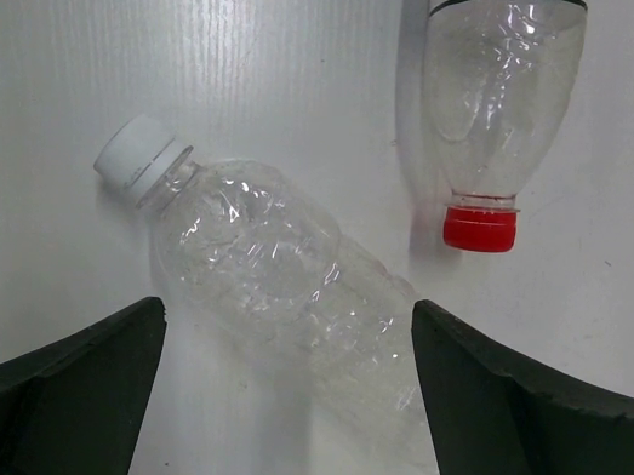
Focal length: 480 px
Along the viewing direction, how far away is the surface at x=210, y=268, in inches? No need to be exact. 9
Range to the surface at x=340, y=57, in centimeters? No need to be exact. 22
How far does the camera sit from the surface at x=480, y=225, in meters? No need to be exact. 0.21
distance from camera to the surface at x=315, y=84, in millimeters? 220
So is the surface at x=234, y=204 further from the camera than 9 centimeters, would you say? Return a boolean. true
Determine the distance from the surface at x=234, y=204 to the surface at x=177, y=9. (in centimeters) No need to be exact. 9
